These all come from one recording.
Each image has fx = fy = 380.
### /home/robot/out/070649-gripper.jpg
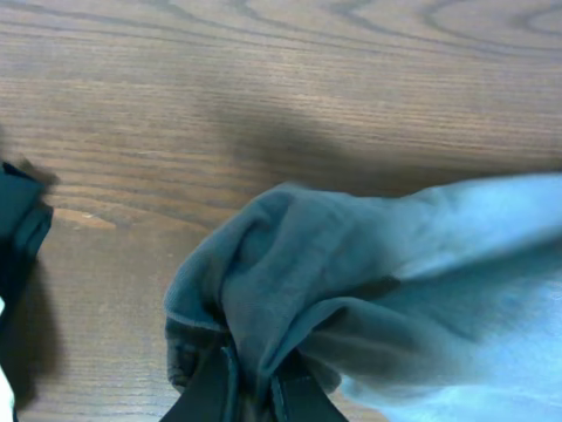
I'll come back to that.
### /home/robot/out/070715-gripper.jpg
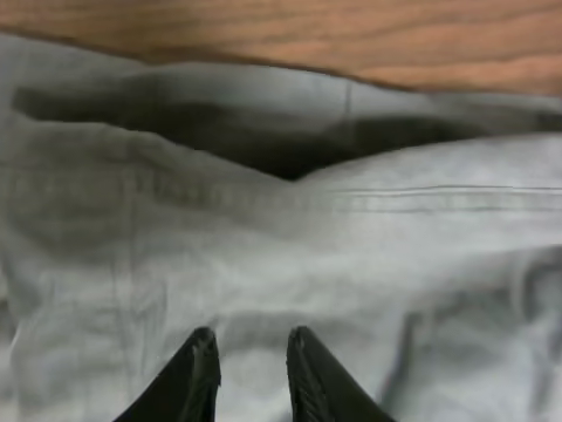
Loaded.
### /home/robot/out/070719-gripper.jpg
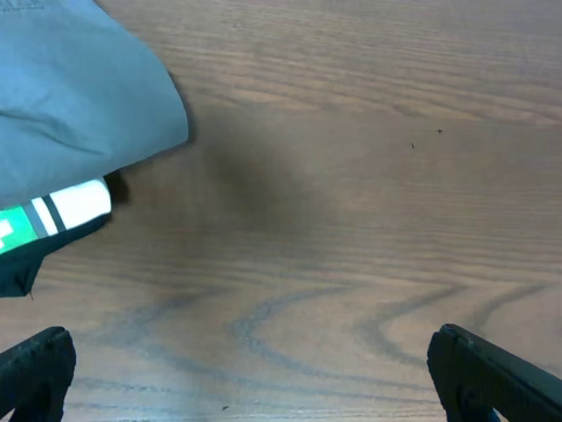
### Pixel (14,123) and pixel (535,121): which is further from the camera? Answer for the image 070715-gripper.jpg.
Probably pixel (535,121).

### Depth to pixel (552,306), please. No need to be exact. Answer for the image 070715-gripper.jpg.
I'd estimate 24 cm.

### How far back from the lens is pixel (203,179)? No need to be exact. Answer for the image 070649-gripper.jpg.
Somewhere near 32 cm.

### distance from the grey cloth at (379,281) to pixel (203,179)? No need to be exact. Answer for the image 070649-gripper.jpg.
Around 16 cm.

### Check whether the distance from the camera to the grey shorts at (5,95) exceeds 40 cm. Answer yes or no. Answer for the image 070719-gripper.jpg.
No

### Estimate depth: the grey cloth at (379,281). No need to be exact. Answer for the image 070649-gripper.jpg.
It's 27 cm away.

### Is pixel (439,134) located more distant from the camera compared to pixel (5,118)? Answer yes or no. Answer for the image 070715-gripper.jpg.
Yes

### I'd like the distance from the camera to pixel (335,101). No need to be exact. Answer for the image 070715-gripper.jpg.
Maybe 22 cm.

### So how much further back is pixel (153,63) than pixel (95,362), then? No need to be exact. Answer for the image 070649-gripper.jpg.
My estimate is 10 cm.

